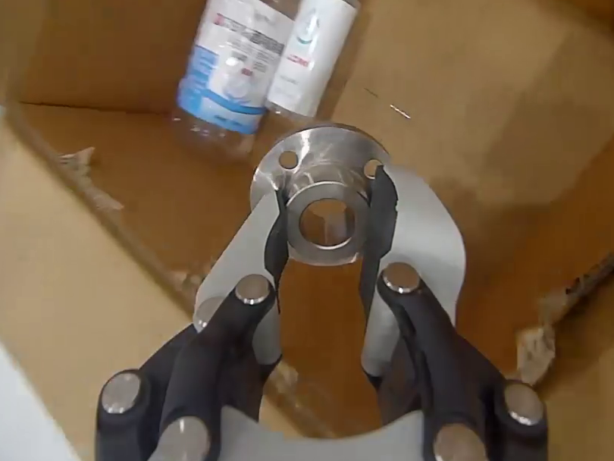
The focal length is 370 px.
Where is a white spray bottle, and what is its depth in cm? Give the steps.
Pixel: (329, 3)
Endpoints: (298, 11), (349, 29)
Size in pixels = √((349 − 298)² + (29 − 11)²) = 54 px
Real size ≈ 3.7 cm
Depth = focal length × real size ÷ size in pixels = 370 × 3.7 ÷ 54 = 25.4 cm
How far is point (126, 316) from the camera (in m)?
0.175
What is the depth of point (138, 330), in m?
0.173
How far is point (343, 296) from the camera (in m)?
0.241
